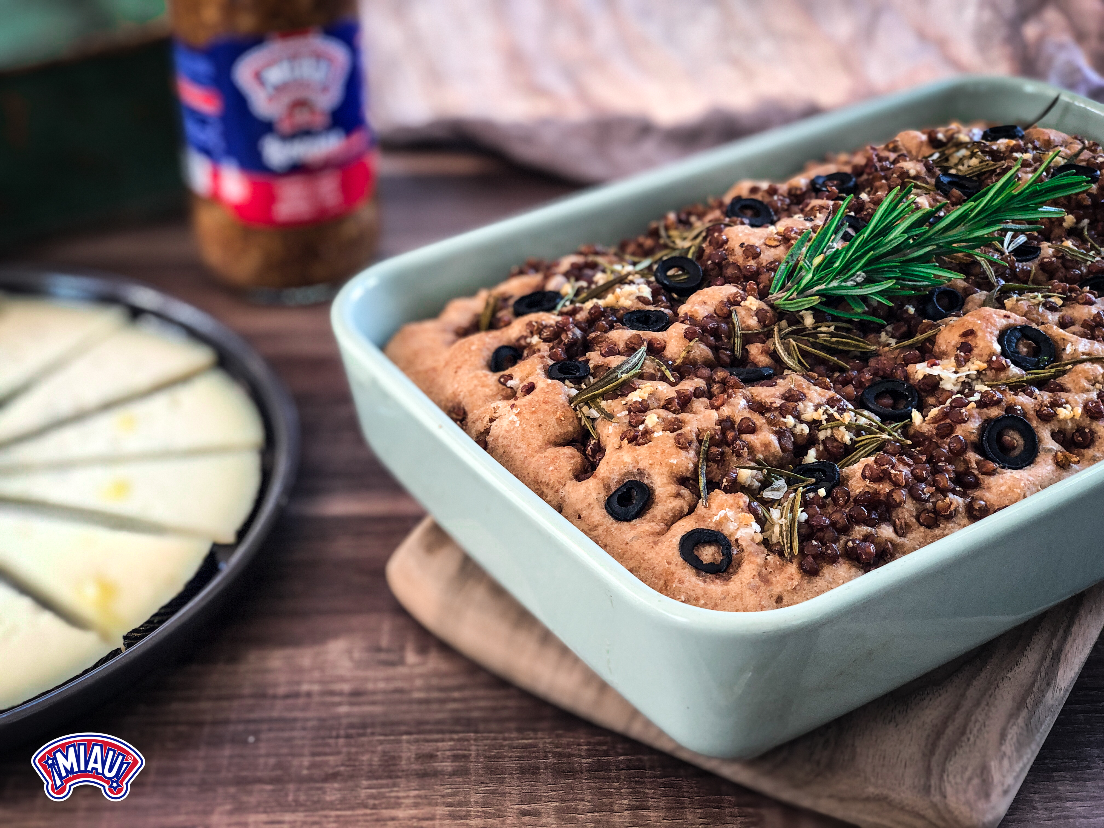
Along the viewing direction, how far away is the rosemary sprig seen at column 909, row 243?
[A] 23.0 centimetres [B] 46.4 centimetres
B
